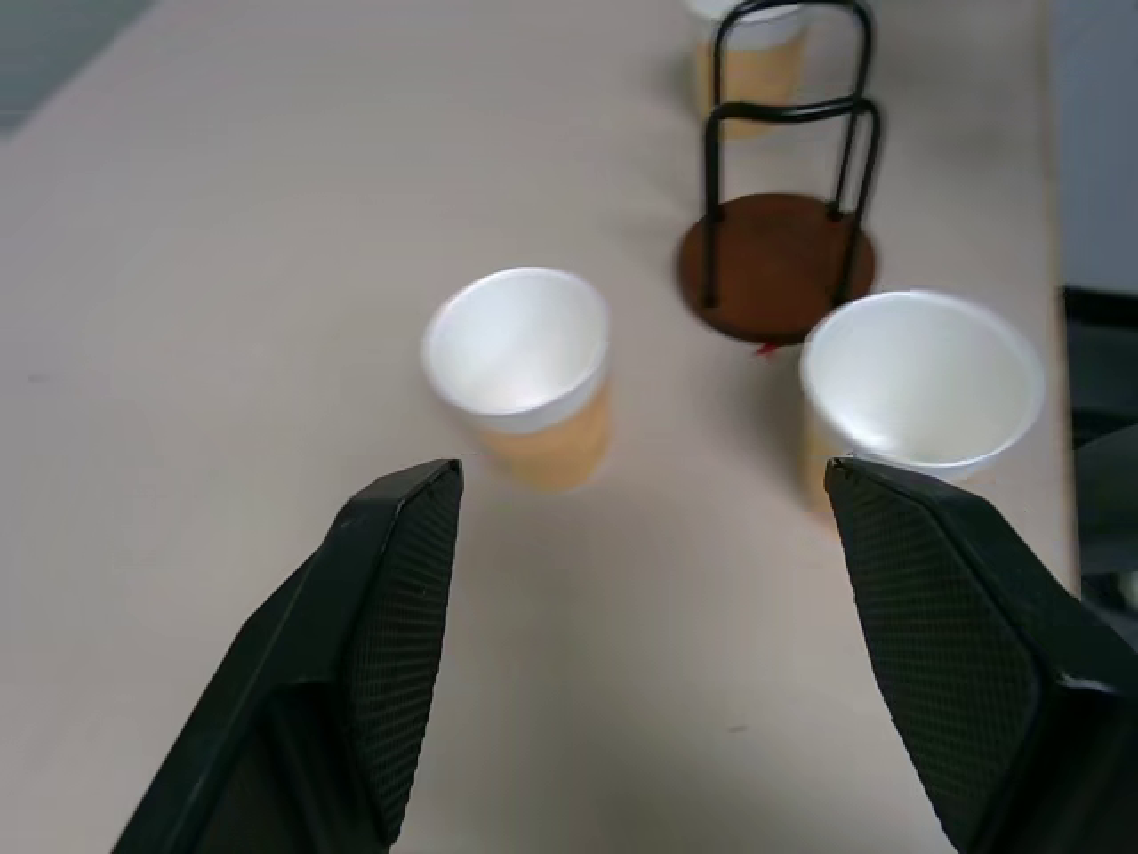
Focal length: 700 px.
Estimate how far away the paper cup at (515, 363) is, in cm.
28.9
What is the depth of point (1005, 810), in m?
0.064
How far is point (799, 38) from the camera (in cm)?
37.0
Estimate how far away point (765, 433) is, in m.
0.328
